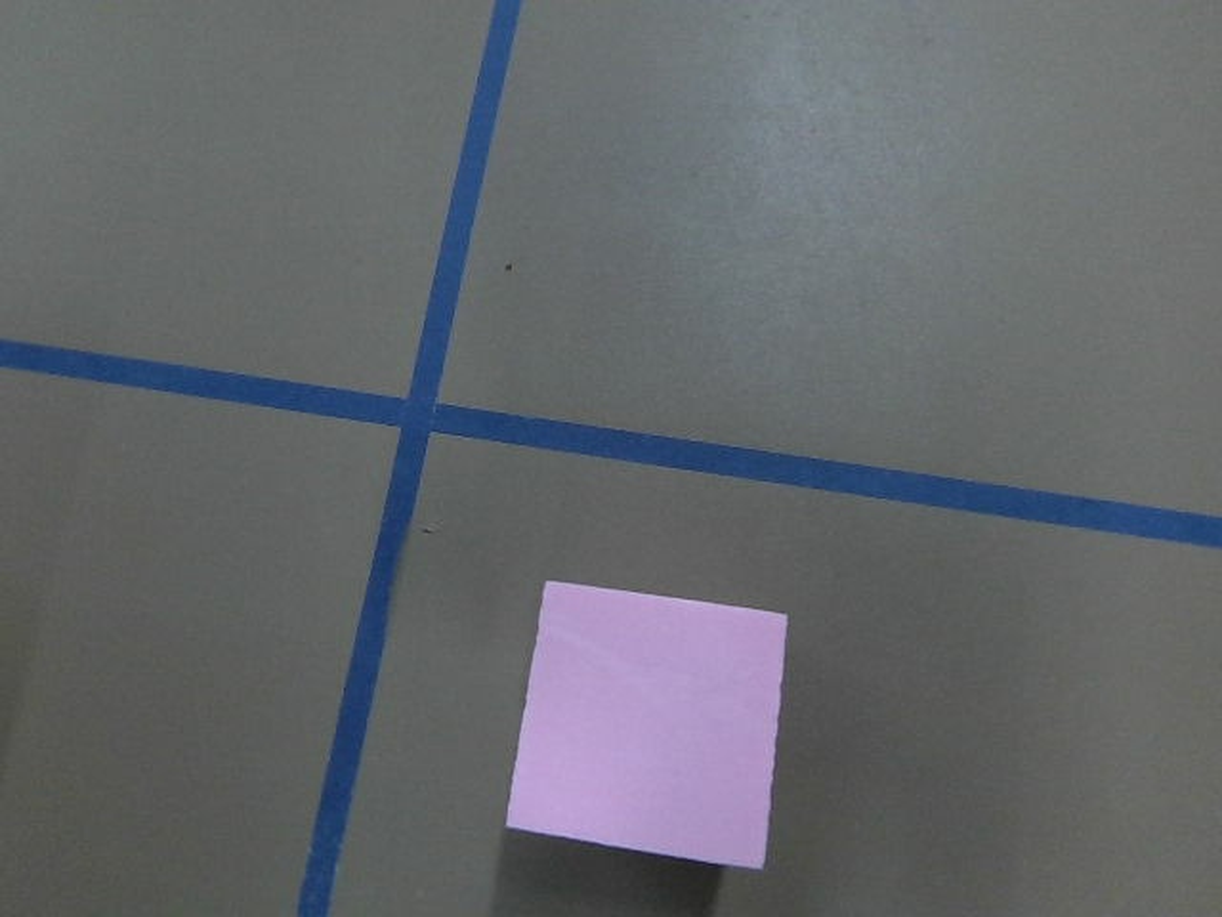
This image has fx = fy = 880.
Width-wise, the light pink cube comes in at 62 mm.
